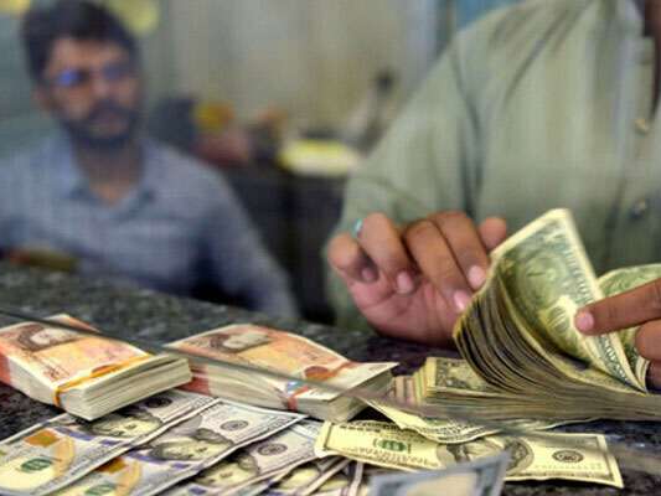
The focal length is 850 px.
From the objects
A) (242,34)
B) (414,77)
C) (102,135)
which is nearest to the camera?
(414,77)

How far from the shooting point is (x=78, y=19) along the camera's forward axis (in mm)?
2248

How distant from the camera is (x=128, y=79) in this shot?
96.7 inches

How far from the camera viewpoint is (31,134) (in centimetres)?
229

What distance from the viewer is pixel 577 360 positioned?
0.77 metres

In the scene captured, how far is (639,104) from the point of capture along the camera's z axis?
3.57 ft

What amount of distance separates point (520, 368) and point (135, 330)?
17.3 inches

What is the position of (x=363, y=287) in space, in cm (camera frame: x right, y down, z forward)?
(4, 5, 101)

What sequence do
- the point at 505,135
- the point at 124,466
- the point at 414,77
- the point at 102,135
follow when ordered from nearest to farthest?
the point at 124,466 < the point at 505,135 < the point at 414,77 < the point at 102,135

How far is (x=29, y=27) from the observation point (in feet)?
7.19

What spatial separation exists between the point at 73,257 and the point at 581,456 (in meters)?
1.79

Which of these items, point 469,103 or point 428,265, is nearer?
point 428,265

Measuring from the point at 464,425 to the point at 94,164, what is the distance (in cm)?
185

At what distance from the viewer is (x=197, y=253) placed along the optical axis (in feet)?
7.43

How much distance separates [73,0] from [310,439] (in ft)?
6.25

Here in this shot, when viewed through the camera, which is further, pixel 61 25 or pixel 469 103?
pixel 61 25

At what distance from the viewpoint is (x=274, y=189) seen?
2.66 m

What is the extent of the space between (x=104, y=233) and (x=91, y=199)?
0.40 ft

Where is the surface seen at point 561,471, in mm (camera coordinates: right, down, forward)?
(174, 169, 638)

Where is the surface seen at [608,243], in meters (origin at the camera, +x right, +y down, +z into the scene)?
(0.36, -0.01, 1.09)

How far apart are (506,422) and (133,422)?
318 mm

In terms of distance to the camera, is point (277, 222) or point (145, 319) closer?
point (145, 319)

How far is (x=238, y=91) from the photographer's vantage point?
2902mm
